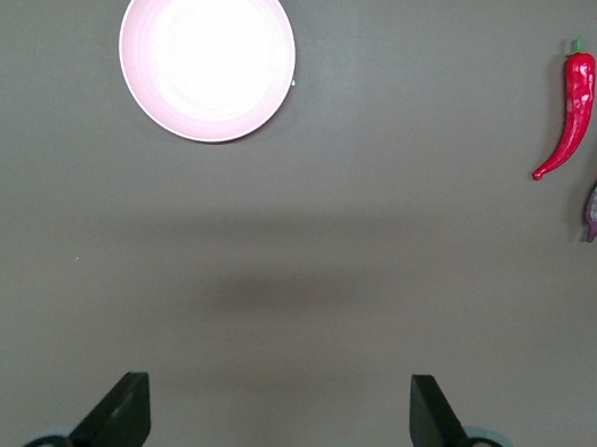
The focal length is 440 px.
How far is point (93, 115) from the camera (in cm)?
52.7
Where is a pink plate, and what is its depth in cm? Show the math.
Pixel: (208, 48)
Endpoints: (119, 51), (293, 51)
Size in pixels = 293 - 119 = 174 px
Physical size: about 19.7 cm
Distance = focal length * physical size / size in pixels = 440 * 19.7 / 174 = 49.8 cm
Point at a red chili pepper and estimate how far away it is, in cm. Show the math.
Pixel: (581, 63)
Endpoints: (555, 168), (589, 54)
Size in pixels = sqrt((589 - 555)^2 + (168 - 54)^2) = 119 px
Physical size: about 14.0 cm
Distance = focal length * physical size / size in pixels = 440 * 14.0 / 119 = 51.8 cm
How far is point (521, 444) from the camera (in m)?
0.65
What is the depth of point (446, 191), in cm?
57.0
